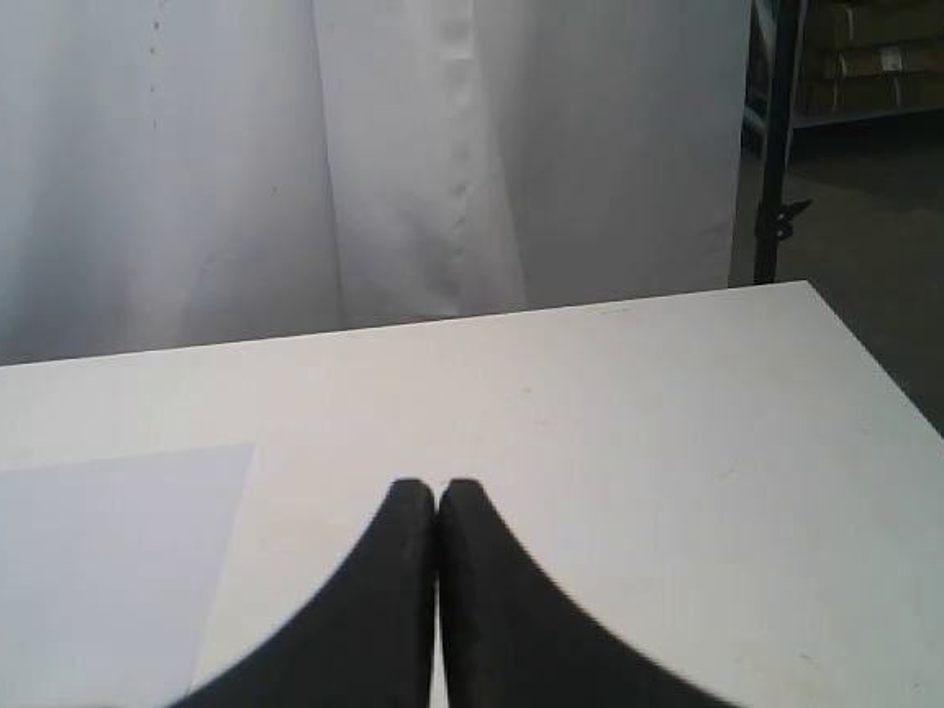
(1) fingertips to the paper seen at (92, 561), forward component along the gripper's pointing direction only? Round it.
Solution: 30 cm
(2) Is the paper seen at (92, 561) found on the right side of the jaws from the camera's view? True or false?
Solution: false
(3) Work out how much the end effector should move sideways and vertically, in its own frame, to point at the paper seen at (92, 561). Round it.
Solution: left 19 cm, down 20 cm
